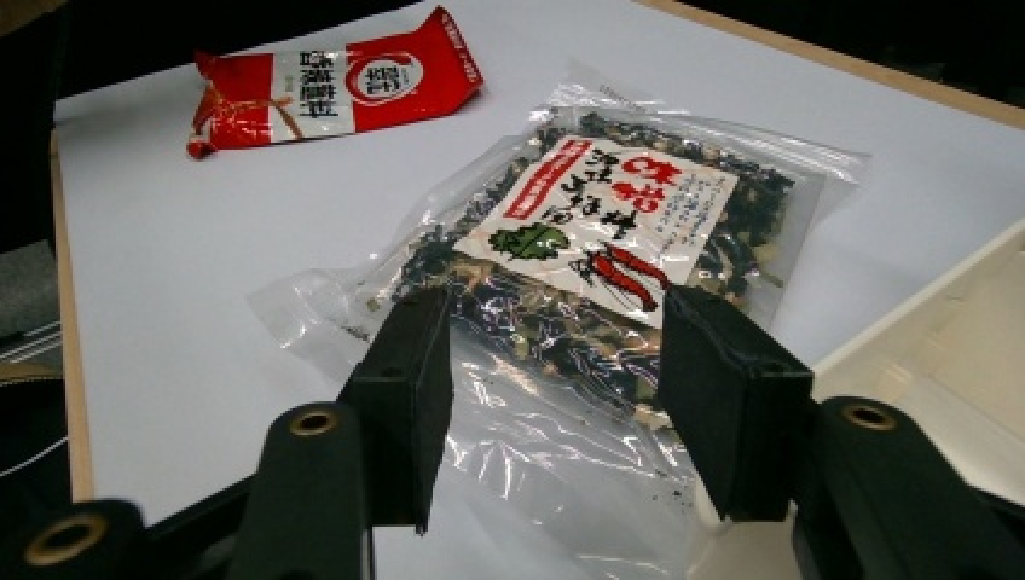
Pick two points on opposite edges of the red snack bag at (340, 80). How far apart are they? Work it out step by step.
True size ≈ 20.5 cm
Opposite edges: (198, 107), (469, 57)
Apparent size = √((469 - 198)² + (107 - 57)²) = 276 px
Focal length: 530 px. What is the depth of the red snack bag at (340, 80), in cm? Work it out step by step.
Distance = focal length · true size / apparent size = 530 · 20.5 / 276 = 39.4 cm
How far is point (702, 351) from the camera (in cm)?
8.3
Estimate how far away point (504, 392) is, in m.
0.196
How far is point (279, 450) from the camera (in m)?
0.063
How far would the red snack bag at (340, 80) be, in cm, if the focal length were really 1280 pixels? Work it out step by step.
Distance = focal length · true size / apparent size = 1280 · 20.5 / 276 = 95.1 cm
